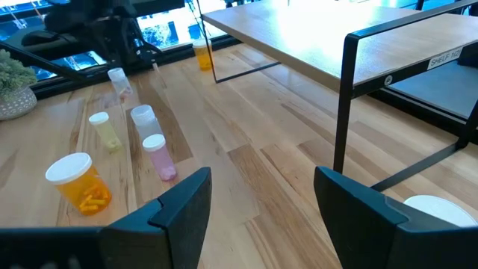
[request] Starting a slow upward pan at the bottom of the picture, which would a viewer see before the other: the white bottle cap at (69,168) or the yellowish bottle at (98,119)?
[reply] the white bottle cap
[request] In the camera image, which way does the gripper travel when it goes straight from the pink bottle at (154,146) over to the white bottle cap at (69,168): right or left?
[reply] left
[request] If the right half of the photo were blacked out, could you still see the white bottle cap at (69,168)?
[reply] yes
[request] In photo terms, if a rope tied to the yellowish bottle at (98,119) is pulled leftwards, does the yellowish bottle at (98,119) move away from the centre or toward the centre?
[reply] away from the centre
